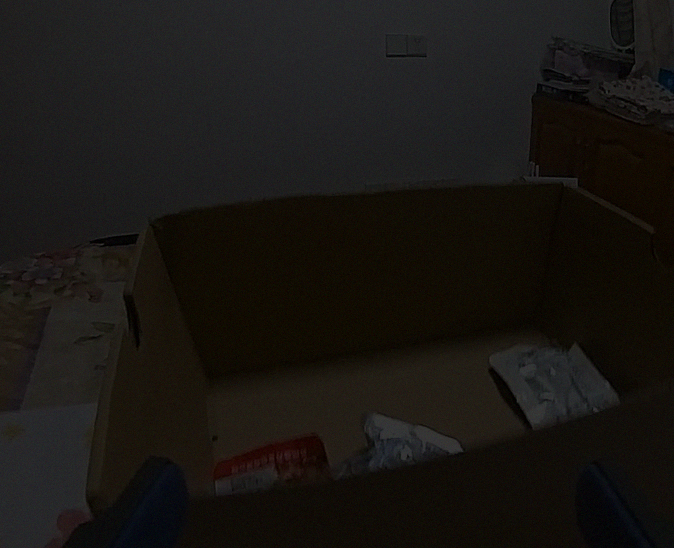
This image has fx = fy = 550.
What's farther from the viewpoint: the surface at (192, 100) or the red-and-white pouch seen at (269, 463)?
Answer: the surface at (192, 100)
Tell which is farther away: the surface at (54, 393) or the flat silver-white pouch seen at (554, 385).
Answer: the surface at (54, 393)
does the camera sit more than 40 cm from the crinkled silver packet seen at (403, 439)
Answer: nope
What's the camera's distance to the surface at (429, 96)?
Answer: about 210.7 cm
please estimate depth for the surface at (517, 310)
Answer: about 42.2 cm
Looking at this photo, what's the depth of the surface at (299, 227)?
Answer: about 35.6 cm
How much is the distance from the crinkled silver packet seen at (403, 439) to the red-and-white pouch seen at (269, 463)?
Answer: about 7.5 cm
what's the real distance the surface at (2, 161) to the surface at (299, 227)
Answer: about 195.1 cm
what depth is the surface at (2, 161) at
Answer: about 178.3 cm
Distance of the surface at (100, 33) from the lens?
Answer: about 169.3 cm
